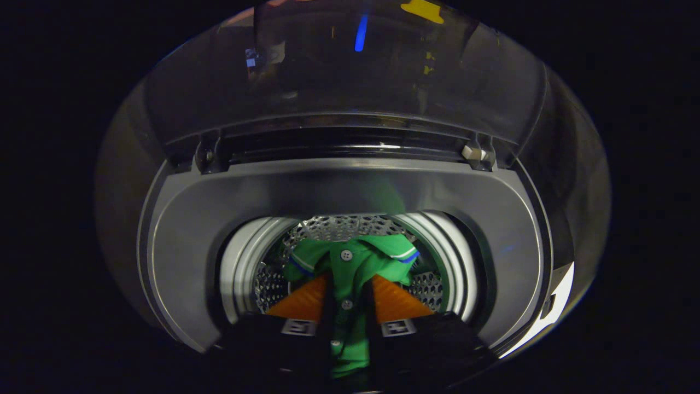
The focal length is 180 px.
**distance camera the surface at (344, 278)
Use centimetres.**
12.6 cm.

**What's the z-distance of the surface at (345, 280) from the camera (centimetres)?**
12.5 cm.

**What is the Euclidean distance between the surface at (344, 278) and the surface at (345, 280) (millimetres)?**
2 mm.

